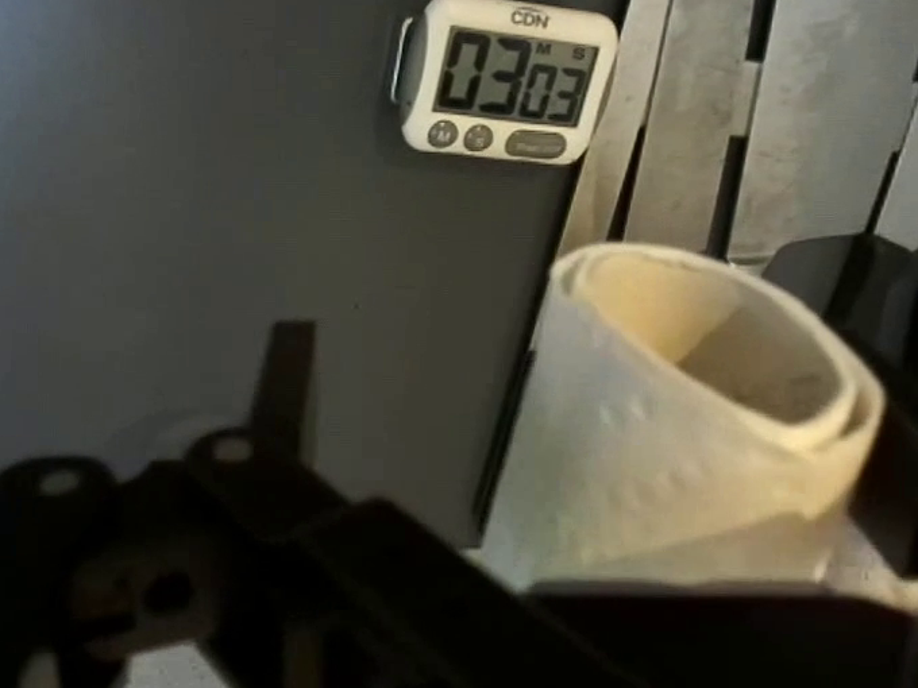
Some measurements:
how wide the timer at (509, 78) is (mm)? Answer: 84 mm
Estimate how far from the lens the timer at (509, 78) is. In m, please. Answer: 0.384 m
